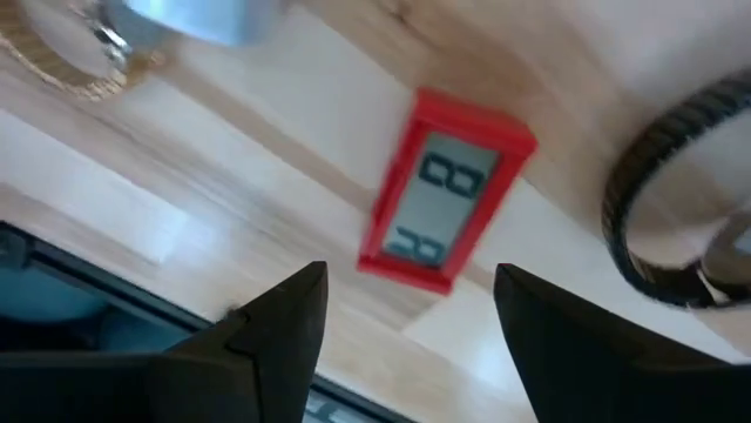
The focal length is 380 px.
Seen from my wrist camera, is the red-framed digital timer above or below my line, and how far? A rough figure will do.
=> up 2 cm
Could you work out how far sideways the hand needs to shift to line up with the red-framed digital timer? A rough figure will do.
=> right 1 cm
